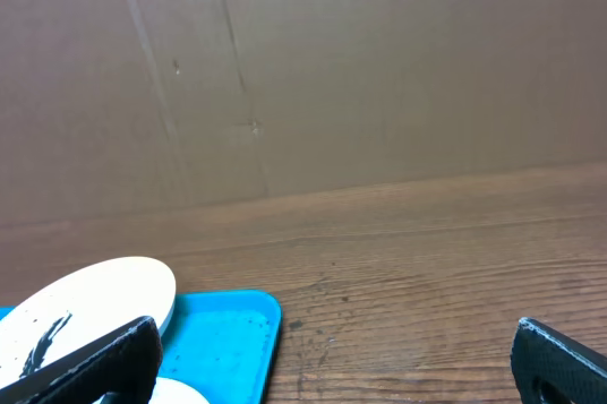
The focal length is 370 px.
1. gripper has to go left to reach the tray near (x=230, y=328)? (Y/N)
Y
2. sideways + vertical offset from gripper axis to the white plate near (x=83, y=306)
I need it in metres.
Left 0.279 metres; down 0.200 metres
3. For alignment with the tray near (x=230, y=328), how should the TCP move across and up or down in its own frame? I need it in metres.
Left 0.103 metres; down 0.192 metres
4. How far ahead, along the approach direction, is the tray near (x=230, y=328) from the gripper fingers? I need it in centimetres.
20.4 centimetres
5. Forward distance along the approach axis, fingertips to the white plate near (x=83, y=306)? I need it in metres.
0.244 metres
